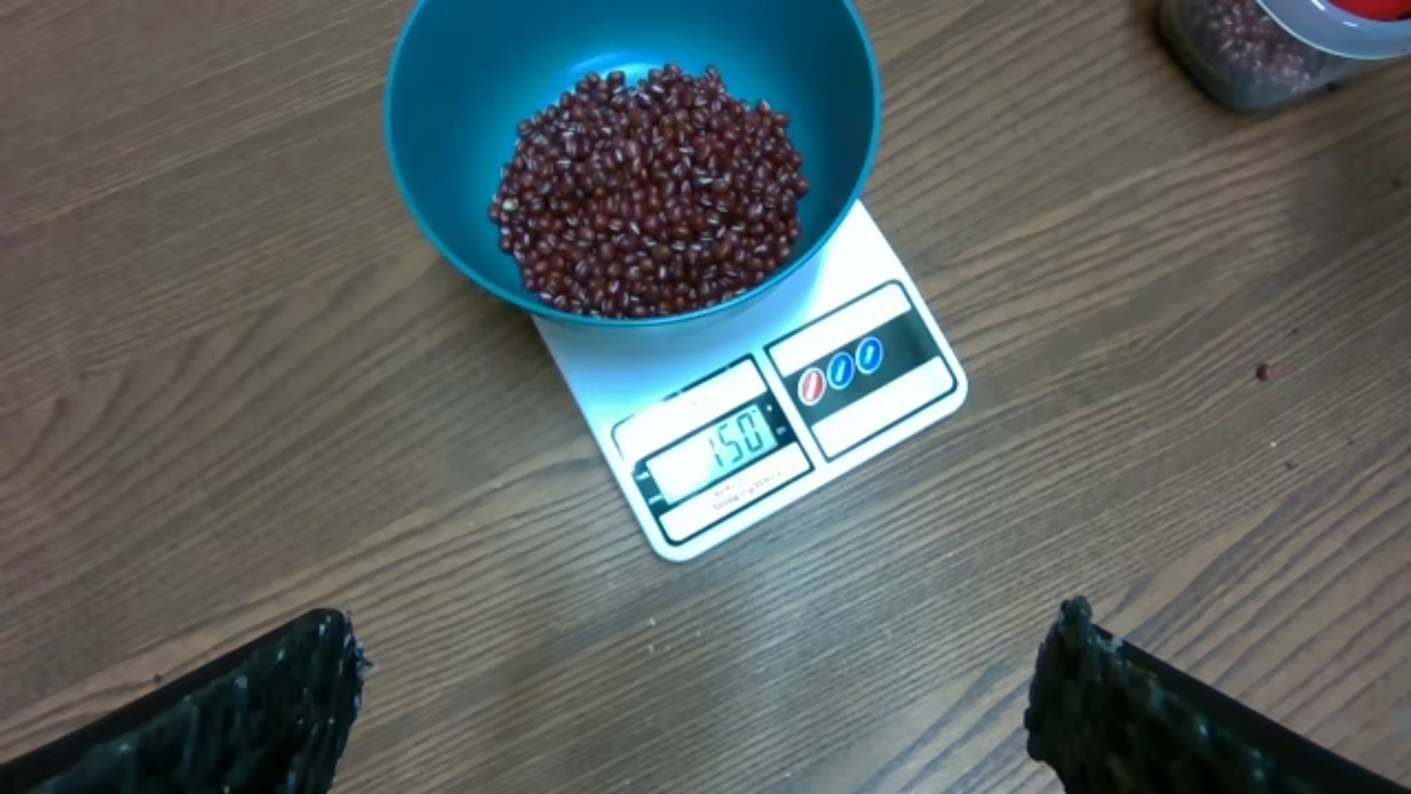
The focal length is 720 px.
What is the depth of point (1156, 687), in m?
0.073
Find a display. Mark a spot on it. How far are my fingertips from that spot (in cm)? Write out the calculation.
Where the fingertips would meet: at (699, 652), depth ≈ 9.5 cm
Display: at (733, 442), depth ≈ 29.8 cm
Ahead = object depth − fingertip depth = 29.8 − 9.5 = 20.3 cm
Right of the fingertips ≈ 1.2 cm
Down from the fingertips ≈ -1.6 cm
Straight-line distance = √(ahead² + right² + down²) = √(20.3² + 1.2² + (-1.6)²) = 20.4 cm
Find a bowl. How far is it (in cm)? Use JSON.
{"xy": [492, 56], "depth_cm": 28.1}
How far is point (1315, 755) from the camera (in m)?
0.060
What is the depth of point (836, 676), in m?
0.292
